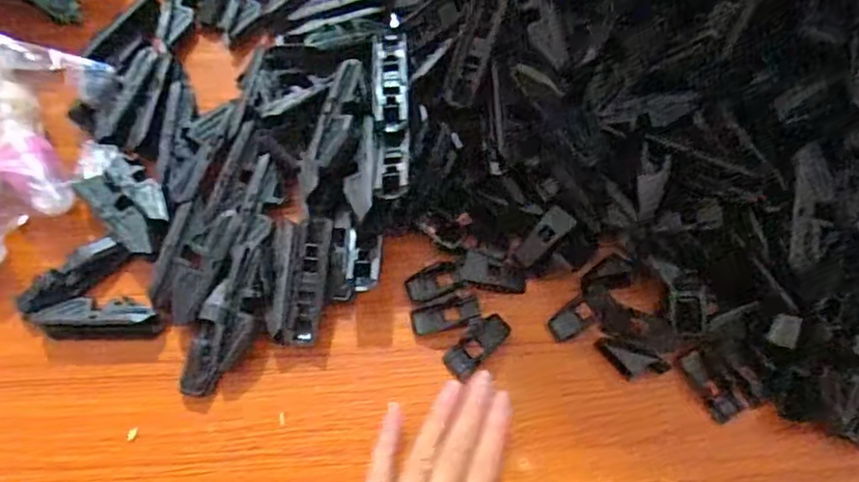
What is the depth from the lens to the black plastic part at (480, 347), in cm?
35.6
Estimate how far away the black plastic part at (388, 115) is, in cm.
35.6
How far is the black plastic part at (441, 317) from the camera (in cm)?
35.9
